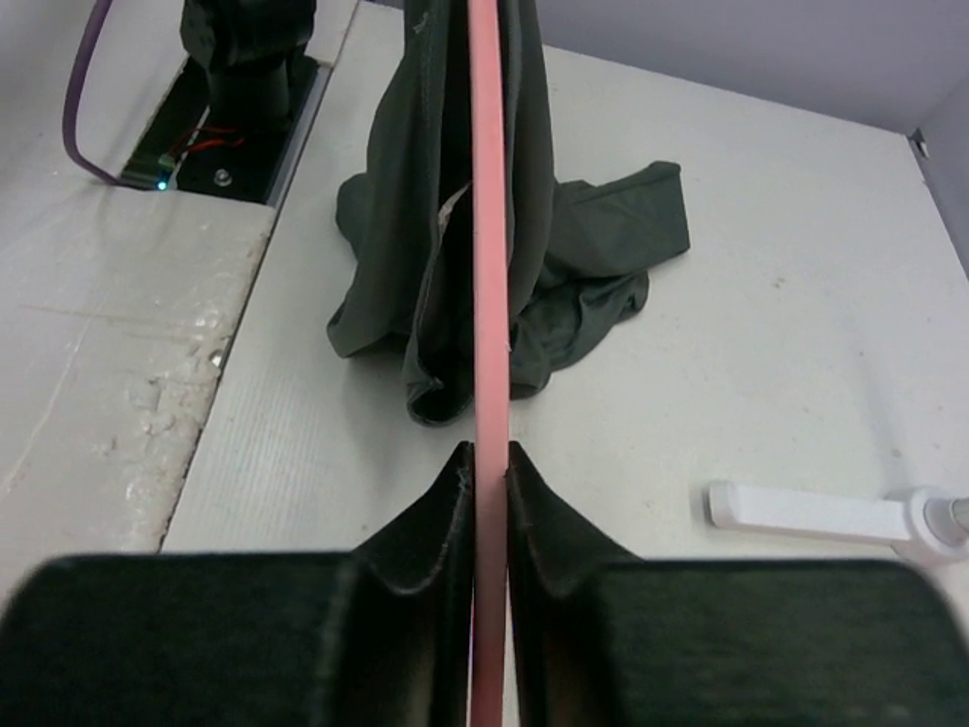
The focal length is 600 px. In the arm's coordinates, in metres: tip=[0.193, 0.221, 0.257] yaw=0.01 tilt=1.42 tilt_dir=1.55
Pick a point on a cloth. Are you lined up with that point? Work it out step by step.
Cloth: at (583, 241)
Where the gripper would land, going straight down: (490, 444)
Offset right in the picture: about 0.118 m
Offset up in the picture: about 0.282 m
Picture right, in the arm's axes = (cos(yaw), sin(yaw)) = (cos(0.01), sin(0.01)) = (1.000, 0.010)
Picture up, in the arm's axes = (-sin(yaw), cos(yaw)) = (-0.010, 1.000)
Move = offset right * picture right + offset up * picture up = 0.118 * (1.000, 0.010) + 0.282 * (-0.010, 1.000) = (0.115, 0.283) m
Goal = tip + move = (0.193, 0.221) + (0.115, 0.283) = (0.308, 0.504) m
Length of the move = sqrt(0.115^2 + 0.283^2) = 0.305 m
Lined up (within 0.02 m)? 0.305 >= 0.02, so no
